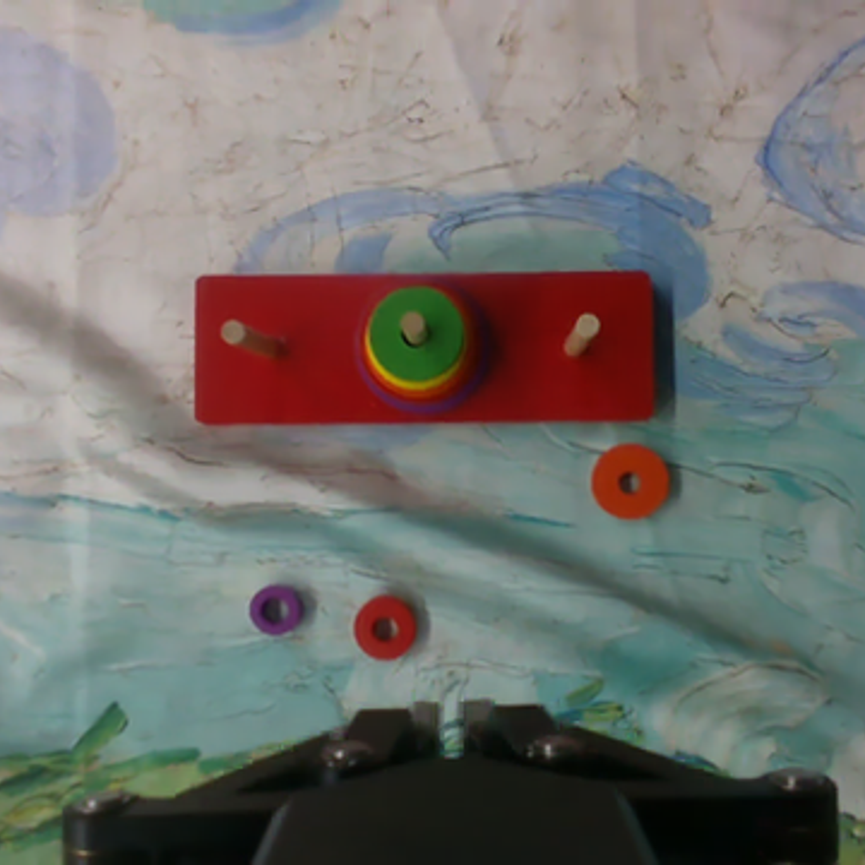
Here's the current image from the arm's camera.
To get the orange disc near column 633, row 481 to the horizontal middle of the wrist-camera image, which way does it need to be moved sideways?
Answer:
left
Is the orange disc near column 633, row 481 over 5.3 centimeters across? Yes or no?
Answer:
No.
quick one: does the orange disc near column 633, row 481 move right or left to get to the red board near column 306, row 385?
Answer:
left
What should the robot do to move the red board near column 306, row 385 to where the green disc near column 424, row 361 is? Give the distances along the camera's left/right, up/down and forward/back. Give it in centimeters. Round it. Use signs: + is right and down and forward.
Answer:
[5, -1, -4]
Based on the image, is the green disc near column 424, row 361 less than 1 centimeter across? Yes or no?
Answer:
No.
